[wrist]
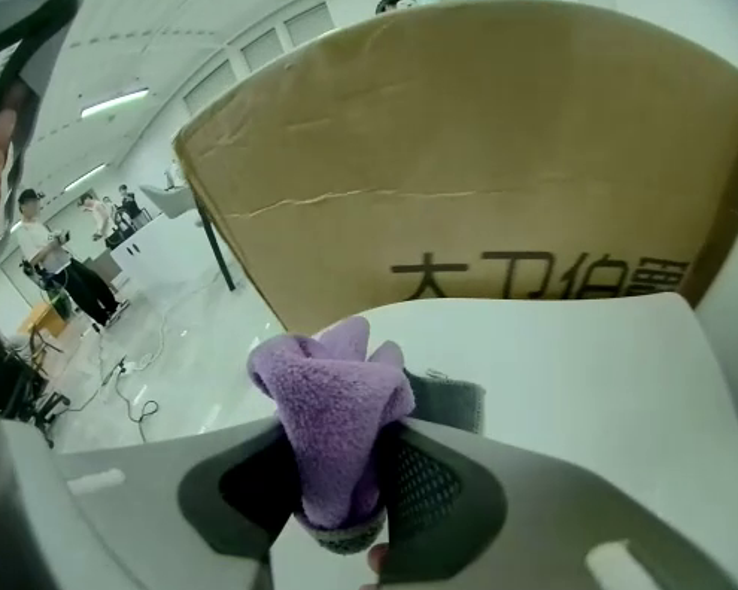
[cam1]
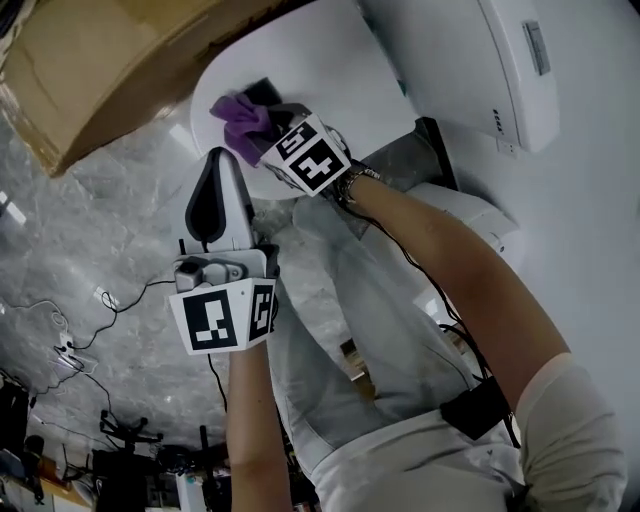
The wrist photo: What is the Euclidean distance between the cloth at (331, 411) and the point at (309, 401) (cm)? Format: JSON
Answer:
{"estimate_cm": 0.9}
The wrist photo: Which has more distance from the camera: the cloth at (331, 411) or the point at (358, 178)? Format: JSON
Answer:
{"estimate": "point at (358, 178)"}
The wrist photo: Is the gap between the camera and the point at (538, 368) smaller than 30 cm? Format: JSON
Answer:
{"estimate": true}
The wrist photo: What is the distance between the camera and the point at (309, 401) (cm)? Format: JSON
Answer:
{"estimate_cm": 7.6}
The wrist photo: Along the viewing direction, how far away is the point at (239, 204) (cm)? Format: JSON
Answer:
{"estimate_cm": 22.9}
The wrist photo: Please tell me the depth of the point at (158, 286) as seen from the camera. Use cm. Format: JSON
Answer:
{"estimate_cm": 145.1}
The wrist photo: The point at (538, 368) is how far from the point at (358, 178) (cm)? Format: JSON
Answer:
{"estimate_cm": 21.8}
